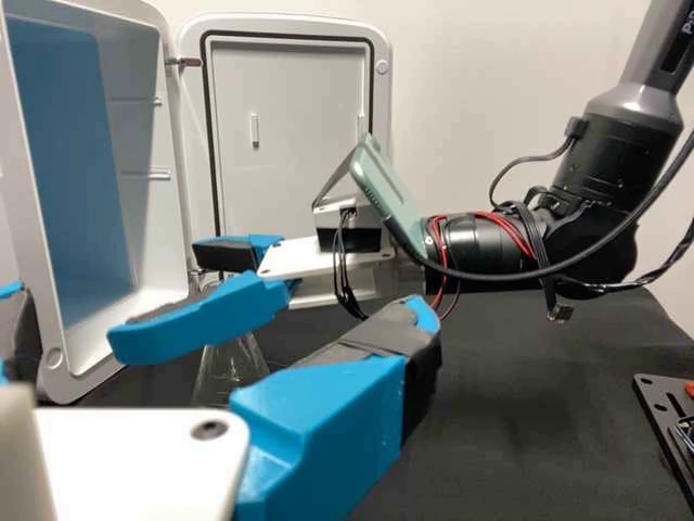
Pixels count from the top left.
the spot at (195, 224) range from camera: 24.2 inches
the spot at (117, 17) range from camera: 18.4 inches
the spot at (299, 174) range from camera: 24.8 inches
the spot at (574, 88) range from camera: 26.7 inches
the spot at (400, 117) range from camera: 28.8 inches
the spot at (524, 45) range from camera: 26.6 inches
